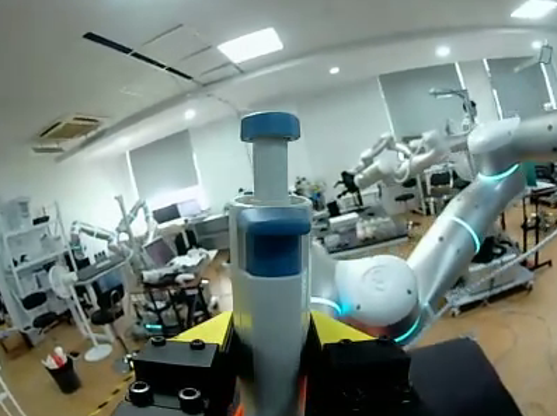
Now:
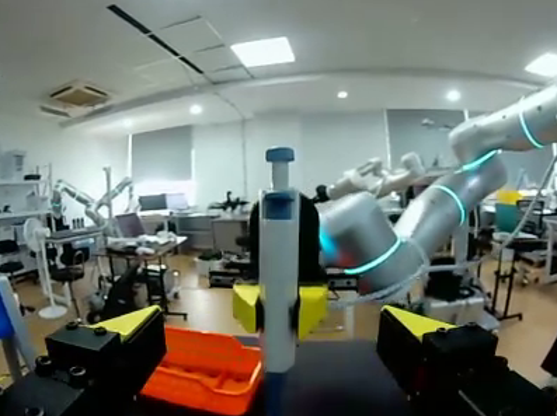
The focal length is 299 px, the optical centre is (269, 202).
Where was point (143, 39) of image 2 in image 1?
[126, 59]
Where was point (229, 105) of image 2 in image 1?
[222, 103]
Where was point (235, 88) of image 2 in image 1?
[226, 86]
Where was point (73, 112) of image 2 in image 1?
[67, 145]
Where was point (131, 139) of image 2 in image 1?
[128, 156]
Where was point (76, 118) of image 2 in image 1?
[71, 150]
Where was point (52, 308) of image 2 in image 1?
[96, 349]
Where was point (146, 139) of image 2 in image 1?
[144, 153]
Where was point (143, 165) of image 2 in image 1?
[147, 179]
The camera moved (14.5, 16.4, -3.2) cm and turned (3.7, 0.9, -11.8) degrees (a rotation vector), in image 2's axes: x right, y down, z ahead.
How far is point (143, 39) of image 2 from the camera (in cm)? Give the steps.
Same point in image 1: (126, 59)
Lens distortion: too large to triangulate
Depth ≈ 235.6 cm
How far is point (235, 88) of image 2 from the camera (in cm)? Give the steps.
Same point in image 1: (226, 86)
Lens distortion: too large to triangulate
Depth ≈ 383.5 cm
